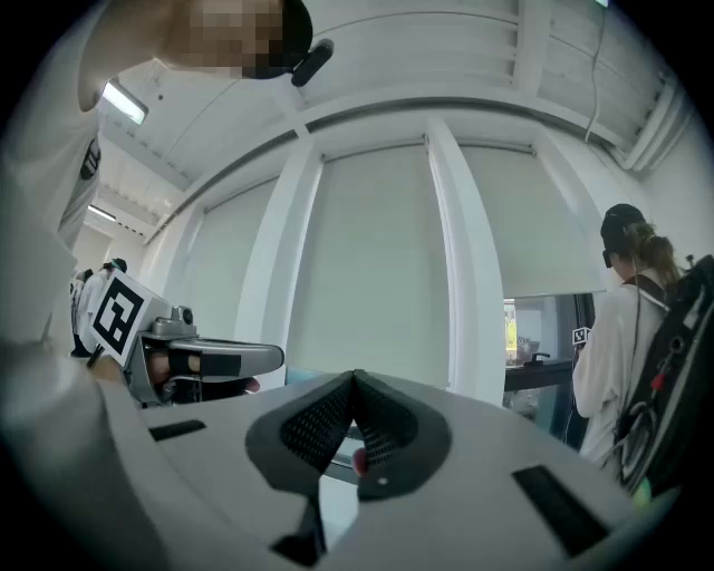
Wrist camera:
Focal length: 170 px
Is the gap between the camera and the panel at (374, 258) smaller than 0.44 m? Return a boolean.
False
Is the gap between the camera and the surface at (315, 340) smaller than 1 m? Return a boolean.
True
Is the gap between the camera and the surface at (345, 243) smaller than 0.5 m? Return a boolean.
False
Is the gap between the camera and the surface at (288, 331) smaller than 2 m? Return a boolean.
True
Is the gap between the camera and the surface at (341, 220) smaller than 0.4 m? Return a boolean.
False
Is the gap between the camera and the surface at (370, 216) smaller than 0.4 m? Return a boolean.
False
